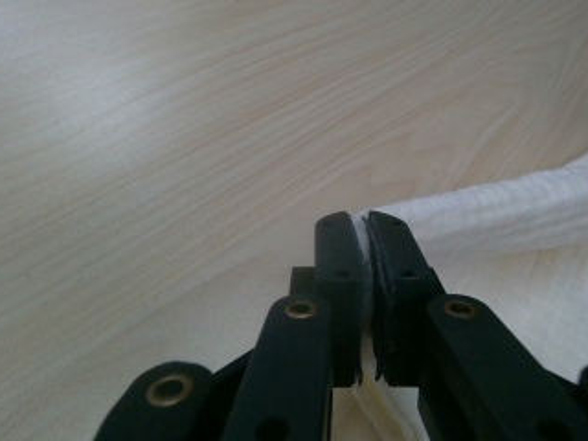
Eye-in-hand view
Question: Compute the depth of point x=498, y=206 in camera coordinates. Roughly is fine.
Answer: 6 inches.

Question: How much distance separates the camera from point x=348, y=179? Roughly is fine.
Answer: 8 inches.

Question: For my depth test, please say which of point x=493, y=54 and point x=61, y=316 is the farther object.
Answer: Point x=493, y=54.

